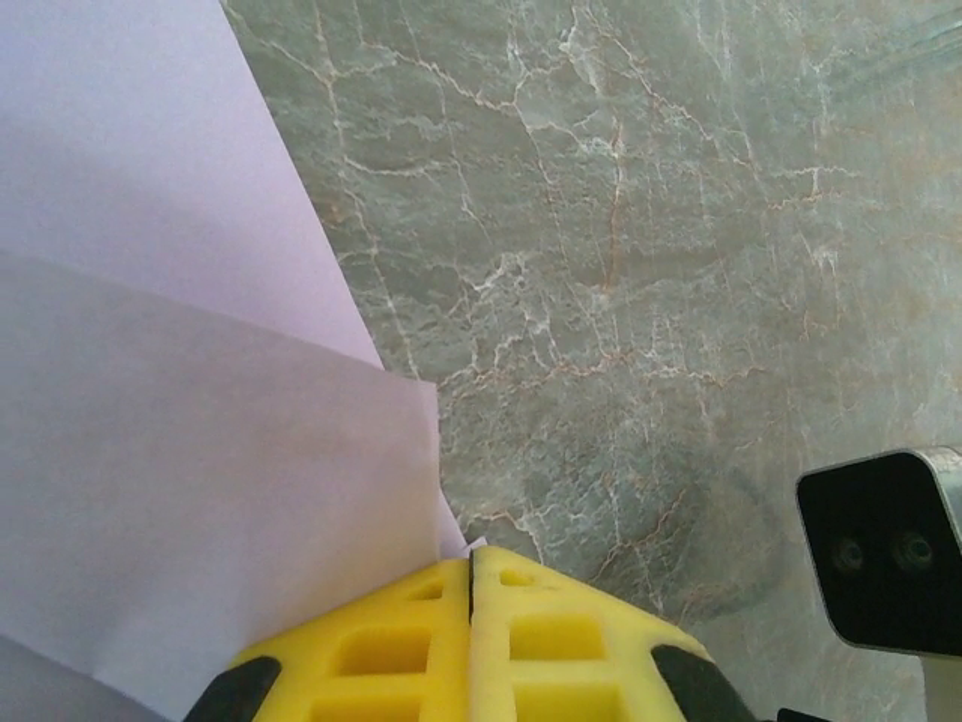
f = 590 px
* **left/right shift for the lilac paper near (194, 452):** left: 1.4 inches
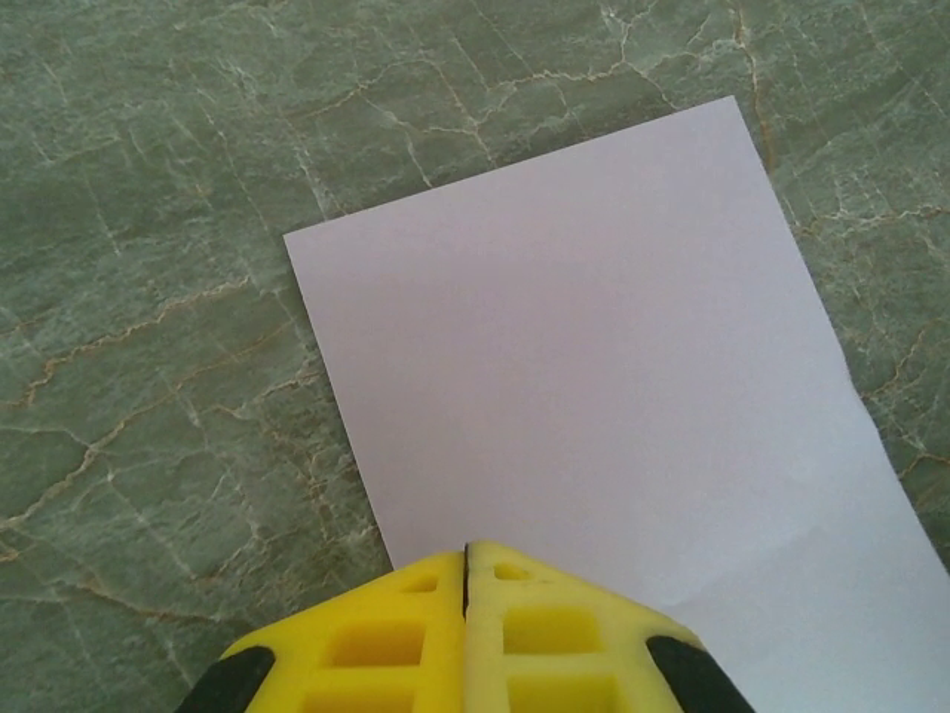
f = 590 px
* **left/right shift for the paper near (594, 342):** right: 1.0 inches
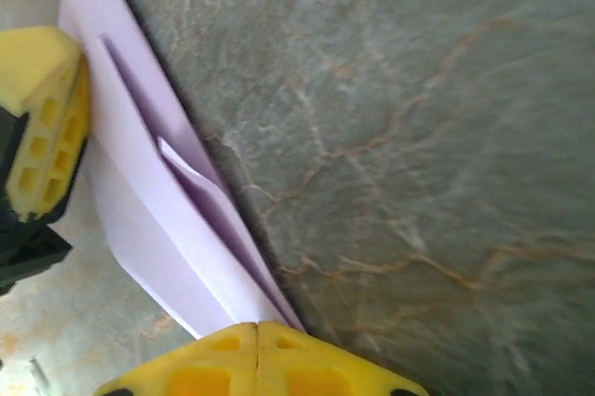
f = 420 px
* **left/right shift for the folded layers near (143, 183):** left: 1.5 inches
